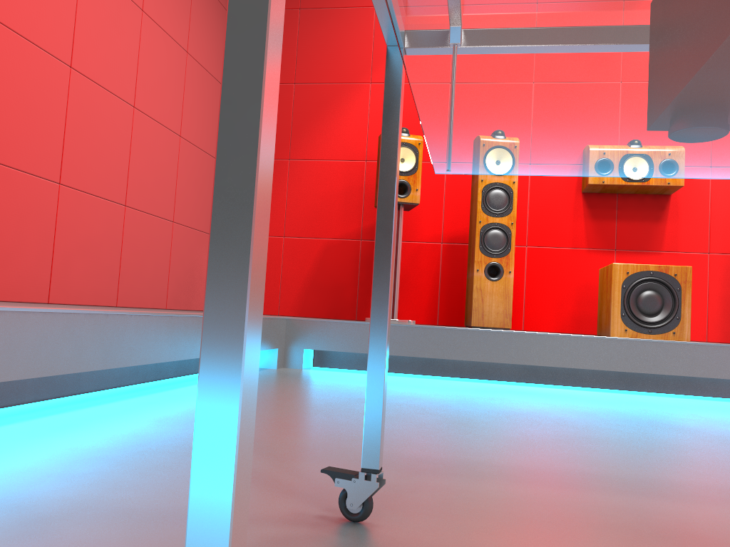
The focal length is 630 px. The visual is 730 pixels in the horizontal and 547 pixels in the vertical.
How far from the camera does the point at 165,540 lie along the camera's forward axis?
74 cm

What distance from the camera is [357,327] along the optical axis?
308cm

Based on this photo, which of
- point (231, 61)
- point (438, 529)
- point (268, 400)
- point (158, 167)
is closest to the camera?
point (231, 61)

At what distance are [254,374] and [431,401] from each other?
1896 mm

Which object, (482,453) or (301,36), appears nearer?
(482,453)

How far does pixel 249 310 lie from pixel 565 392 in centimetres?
264

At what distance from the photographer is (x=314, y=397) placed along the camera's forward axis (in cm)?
210

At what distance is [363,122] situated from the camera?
3.98 m

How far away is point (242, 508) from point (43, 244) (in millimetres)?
2547

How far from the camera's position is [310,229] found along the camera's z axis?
157 inches

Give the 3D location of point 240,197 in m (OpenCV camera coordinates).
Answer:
(-0.07, -0.04, 0.33)

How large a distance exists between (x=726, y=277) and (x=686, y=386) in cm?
91

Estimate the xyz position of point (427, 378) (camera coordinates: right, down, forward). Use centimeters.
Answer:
(30, 50, 303)

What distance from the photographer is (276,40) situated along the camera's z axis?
353 millimetres

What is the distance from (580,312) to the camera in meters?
3.66

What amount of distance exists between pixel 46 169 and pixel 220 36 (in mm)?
1967

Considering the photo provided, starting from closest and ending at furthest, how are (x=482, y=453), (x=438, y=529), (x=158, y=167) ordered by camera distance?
(x=438, y=529)
(x=482, y=453)
(x=158, y=167)

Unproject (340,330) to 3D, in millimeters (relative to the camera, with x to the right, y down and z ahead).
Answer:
(-120, 281, 3094)

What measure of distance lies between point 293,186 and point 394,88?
3213 millimetres

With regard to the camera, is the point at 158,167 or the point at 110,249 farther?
the point at 158,167

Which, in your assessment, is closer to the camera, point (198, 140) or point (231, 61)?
point (231, 61)

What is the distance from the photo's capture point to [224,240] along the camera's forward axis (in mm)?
333

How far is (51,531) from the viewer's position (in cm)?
75
